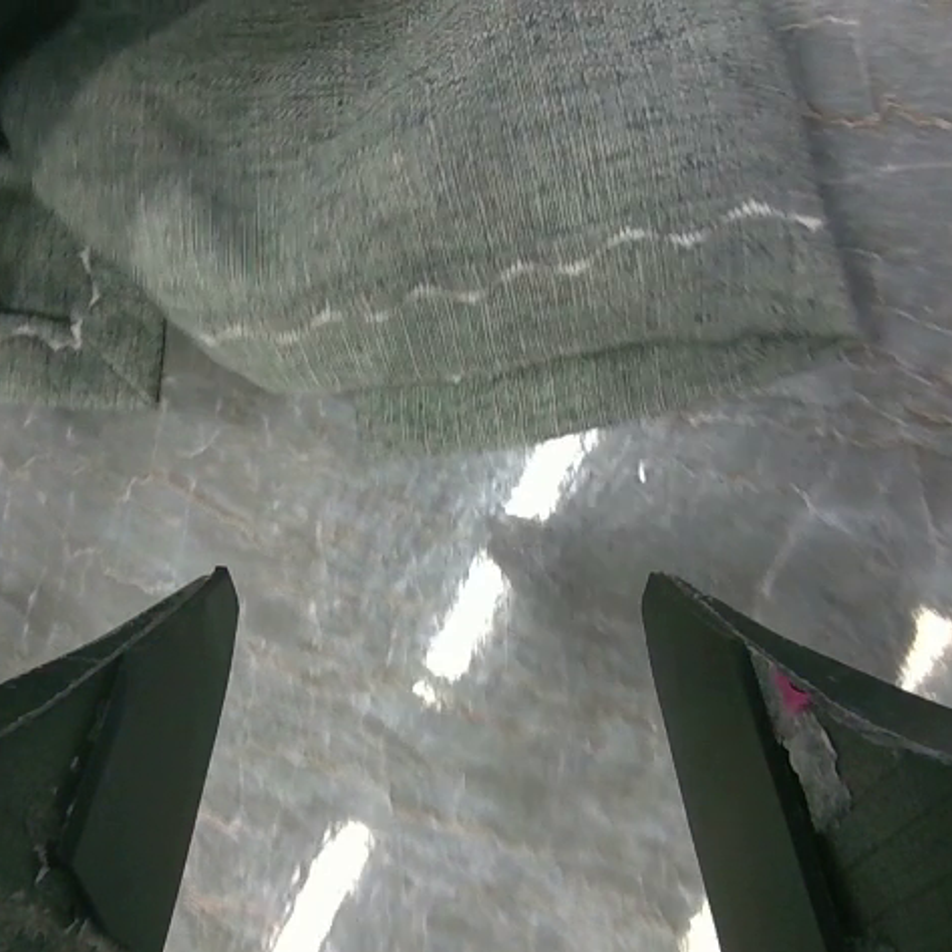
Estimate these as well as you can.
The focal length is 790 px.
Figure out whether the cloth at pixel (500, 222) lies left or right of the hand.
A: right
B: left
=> A
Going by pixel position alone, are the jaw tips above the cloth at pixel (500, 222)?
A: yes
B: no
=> B
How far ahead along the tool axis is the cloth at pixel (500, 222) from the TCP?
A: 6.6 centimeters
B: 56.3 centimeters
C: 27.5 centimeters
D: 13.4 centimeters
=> A
